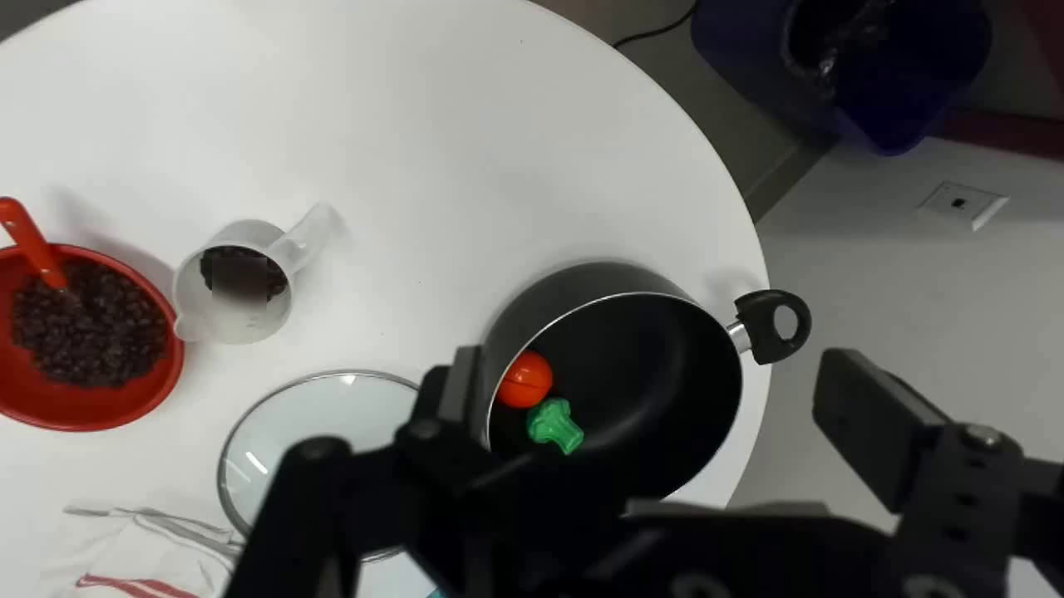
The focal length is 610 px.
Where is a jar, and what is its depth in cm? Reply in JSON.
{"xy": [237, 323], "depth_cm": 49.5}
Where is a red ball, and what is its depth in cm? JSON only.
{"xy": [525, 380], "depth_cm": 57.8}
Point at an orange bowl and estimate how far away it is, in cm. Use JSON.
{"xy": [92, 414], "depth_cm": 50.8}
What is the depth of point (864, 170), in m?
1.120
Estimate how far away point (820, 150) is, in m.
1.405
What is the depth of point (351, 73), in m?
0.484
